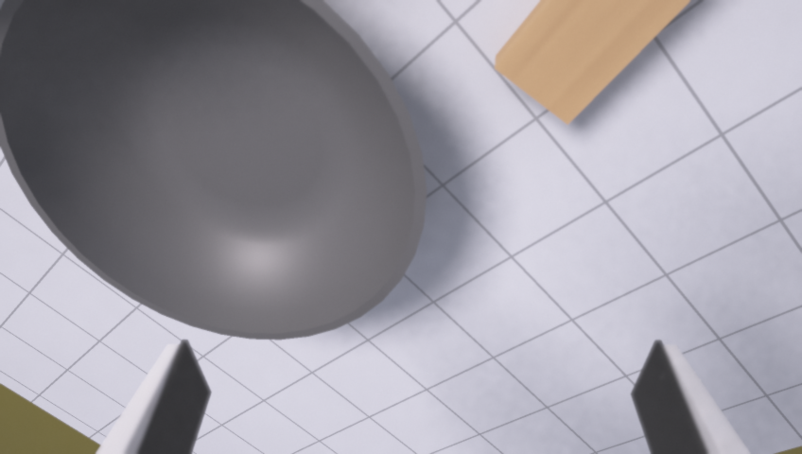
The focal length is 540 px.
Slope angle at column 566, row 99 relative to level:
0 degrees
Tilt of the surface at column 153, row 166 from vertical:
61 degrees
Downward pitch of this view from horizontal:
54 degrees
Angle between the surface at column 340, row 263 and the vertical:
43 degrees
